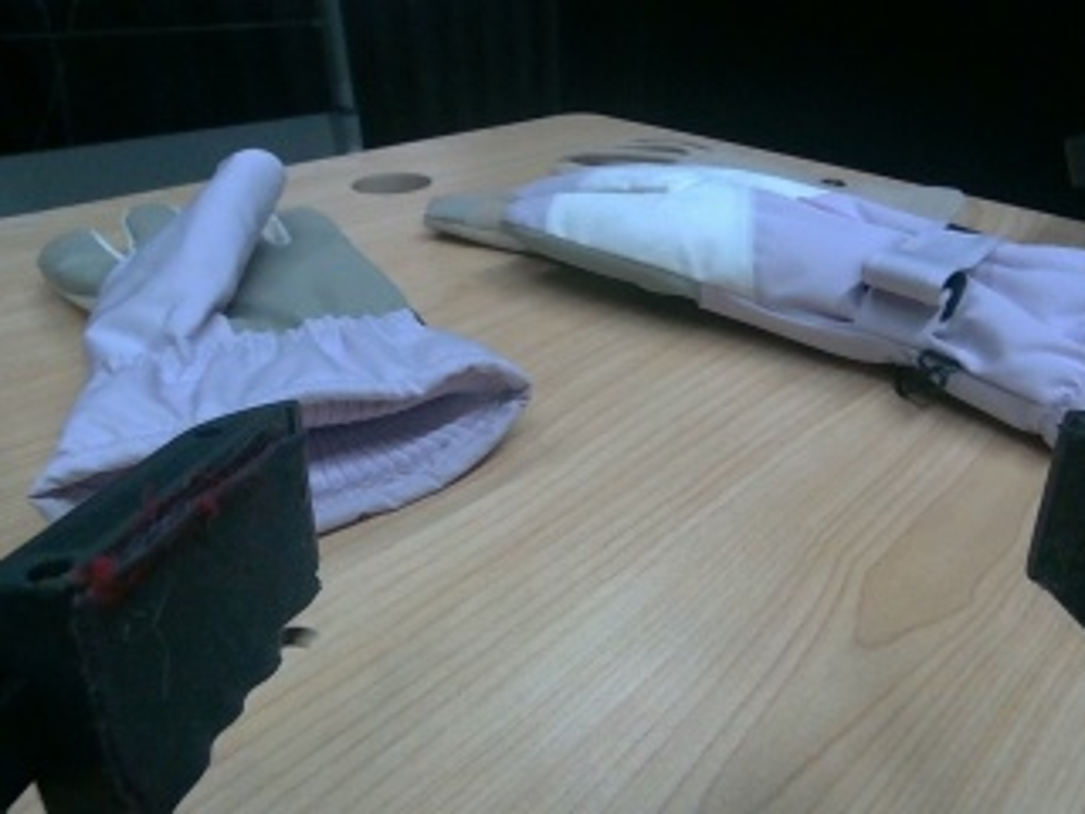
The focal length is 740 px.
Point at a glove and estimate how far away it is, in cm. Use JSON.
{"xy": [245, 317], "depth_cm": 24.0}
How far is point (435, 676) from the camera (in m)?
0.156
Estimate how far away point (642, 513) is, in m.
0.202
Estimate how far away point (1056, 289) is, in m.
0.234
